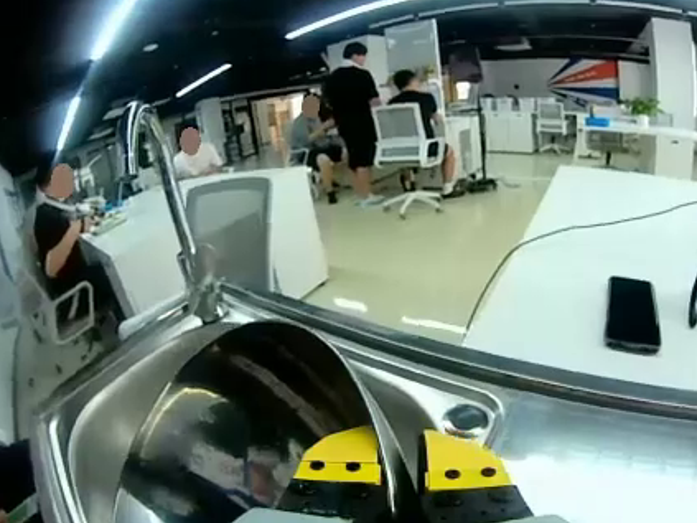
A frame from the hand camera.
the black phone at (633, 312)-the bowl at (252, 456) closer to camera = bowl
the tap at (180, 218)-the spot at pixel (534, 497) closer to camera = spot at pixel (534, 497)
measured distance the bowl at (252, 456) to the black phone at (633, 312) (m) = 0.459
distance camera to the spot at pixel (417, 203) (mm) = 3367
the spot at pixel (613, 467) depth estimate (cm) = 16.2
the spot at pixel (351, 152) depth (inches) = 134.2
